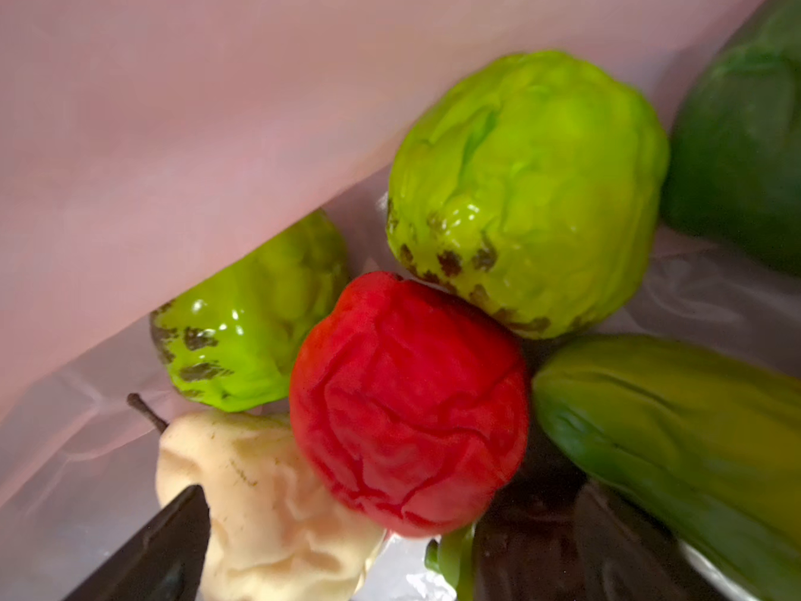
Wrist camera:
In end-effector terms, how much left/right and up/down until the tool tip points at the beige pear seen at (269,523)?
3.6 centimeters to the left, 3.4 centimeters down.
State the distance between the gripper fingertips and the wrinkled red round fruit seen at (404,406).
Roughly 2.1 centimeters.
